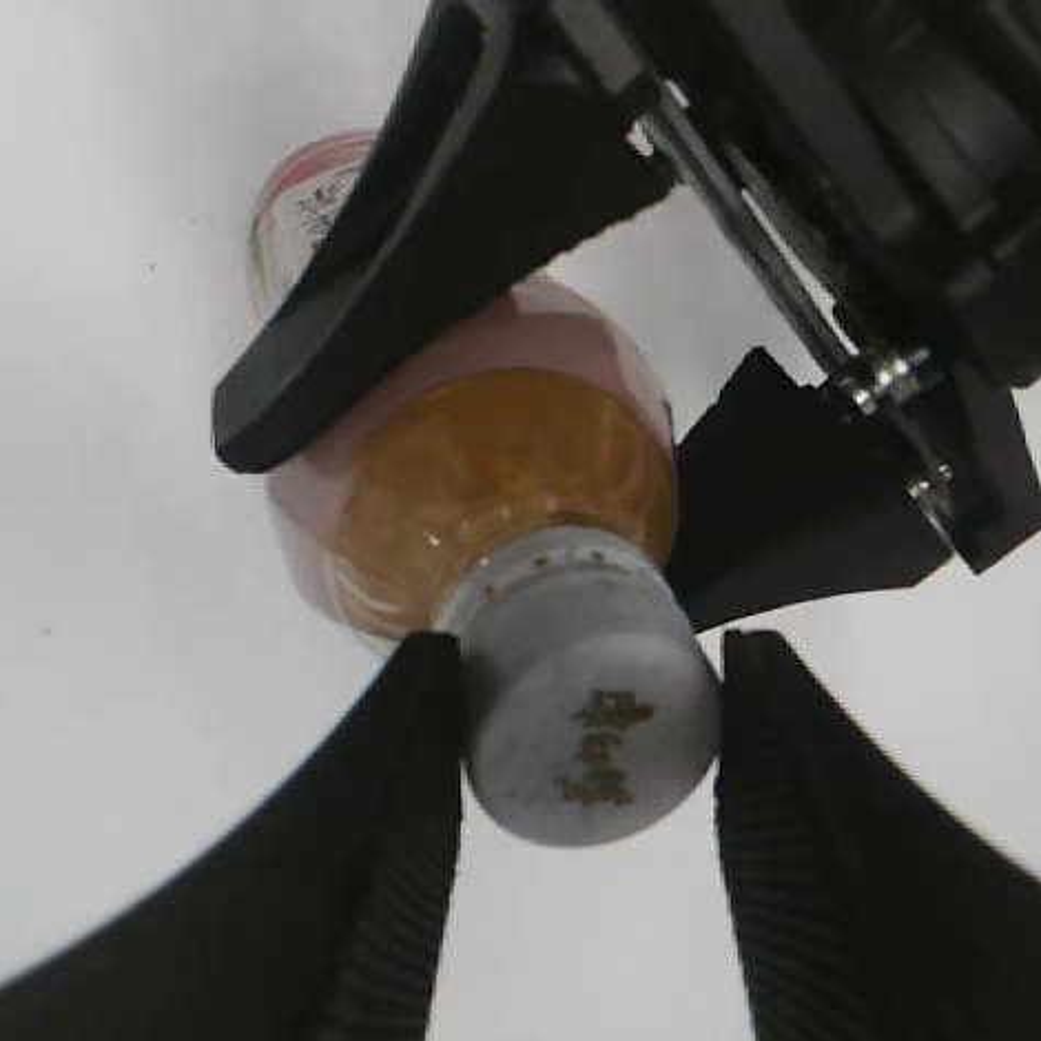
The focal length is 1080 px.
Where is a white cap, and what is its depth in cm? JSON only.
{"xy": [592, 687], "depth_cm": 11.0}
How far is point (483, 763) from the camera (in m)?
0.11
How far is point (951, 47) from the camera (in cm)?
12.4
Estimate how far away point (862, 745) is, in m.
0.09
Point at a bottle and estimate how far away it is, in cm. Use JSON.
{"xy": [490, 503], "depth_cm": 13.7}
